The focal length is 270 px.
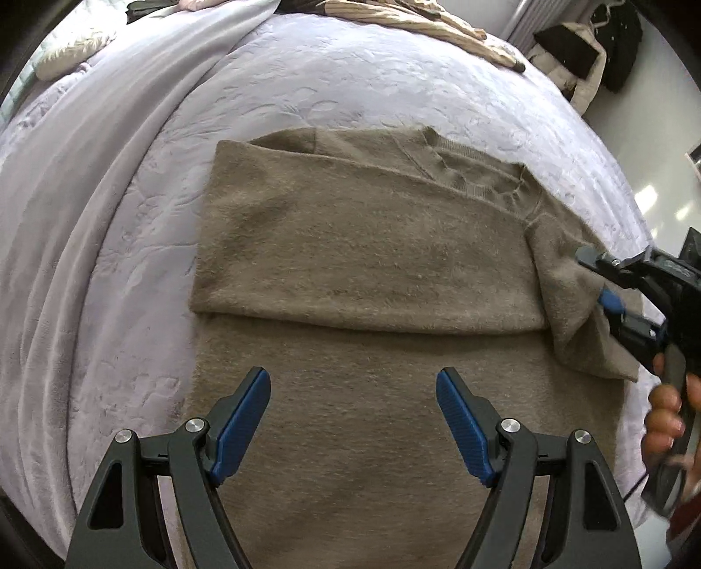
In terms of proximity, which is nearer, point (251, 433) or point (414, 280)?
point (251, 433)

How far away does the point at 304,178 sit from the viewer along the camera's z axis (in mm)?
183

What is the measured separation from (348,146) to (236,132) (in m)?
0.10

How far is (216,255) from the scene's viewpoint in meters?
0.15

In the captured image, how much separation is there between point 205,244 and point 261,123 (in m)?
0.14

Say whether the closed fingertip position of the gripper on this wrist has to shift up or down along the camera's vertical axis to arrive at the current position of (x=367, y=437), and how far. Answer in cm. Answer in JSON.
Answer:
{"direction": "down", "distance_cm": 3.9}

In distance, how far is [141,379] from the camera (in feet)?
0.39

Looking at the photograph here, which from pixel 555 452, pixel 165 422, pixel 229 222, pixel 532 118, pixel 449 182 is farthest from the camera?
pixel 532 118

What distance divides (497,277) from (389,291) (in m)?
0.09

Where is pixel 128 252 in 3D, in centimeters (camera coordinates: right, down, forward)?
(-16.2, -3.3, 14.6)

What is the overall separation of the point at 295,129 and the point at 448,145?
0.481 feet

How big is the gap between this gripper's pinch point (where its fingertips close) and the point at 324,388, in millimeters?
20

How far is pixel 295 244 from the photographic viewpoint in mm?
164

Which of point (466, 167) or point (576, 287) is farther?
point (466, 167)

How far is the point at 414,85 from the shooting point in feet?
0.86

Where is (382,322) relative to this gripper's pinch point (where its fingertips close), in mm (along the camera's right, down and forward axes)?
(17, -21, 22)

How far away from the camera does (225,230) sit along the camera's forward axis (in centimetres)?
16.0

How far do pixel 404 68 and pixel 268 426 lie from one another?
44.2 centimetres

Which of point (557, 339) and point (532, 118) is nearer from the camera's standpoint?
point (557, 339)

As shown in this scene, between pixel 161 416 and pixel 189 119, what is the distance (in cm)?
26.6

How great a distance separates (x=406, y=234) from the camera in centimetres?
17.7

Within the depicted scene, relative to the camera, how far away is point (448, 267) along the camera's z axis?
175 mm

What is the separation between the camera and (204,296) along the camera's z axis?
144 millimetres

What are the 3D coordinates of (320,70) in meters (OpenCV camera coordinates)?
(-0.039, -0.283, 0.247)

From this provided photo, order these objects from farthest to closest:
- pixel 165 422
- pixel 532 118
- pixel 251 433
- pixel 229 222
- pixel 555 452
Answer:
pixel 532 118, pixel 229 222, pixel 165 422, pixel 251 433, pixel 555 452

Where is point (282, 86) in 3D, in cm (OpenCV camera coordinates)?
(-7.6, -23.5, 22.6)

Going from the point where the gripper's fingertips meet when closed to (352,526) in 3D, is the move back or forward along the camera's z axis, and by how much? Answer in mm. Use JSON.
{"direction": "back", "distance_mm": 20}
